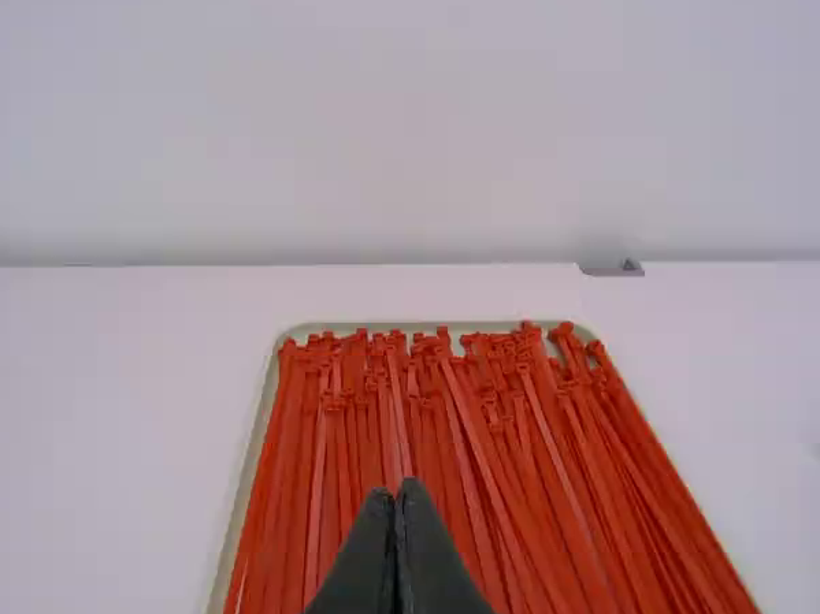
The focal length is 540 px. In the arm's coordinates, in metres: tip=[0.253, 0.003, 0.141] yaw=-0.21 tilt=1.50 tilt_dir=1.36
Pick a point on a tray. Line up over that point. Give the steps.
Tray: pixel (252, 462)
Going straight down, the gripper lands: below the image
Offset right in the image: about -0.090 m
Offset up in the image: about 0.177 m
Image right, in the arm's axes = (cos(yaw), sin(yaw)) = (cos(-0.21), sin(-0.21)) = (0.978, -0.208)
Image up, in the arm's axes = (-sin(yaw), cos(yaw)) = (0.208, 0.978)
Move = offset right * image right + offset up * image up = -0.090 * (0.978, -0.208) + 0.177 * (0.208, 0.978) = (-0.051, 0.192) m
New position = tip + move = (0.253, 0.003) + (-0.051, 0.192) = (0.202, 0.195) m
Length of the move = sqrt((-0.051)^2 + 0.192^2) = 0.199 m
Lined up before the move (within 0.02 m)? 0.199 >= 0.02, so no
